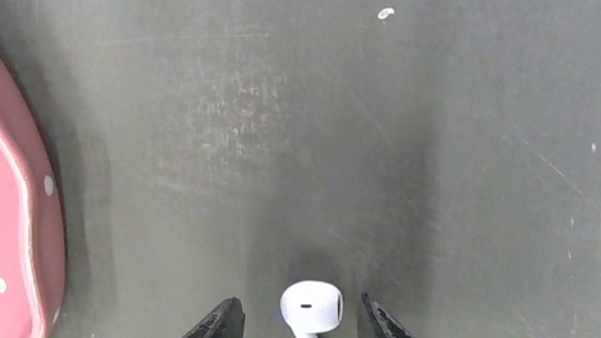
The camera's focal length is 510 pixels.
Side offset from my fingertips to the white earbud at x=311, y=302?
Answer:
Should be 0.3 cm to the right.
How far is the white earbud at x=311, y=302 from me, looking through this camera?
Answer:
Maybe 14.6 cm.
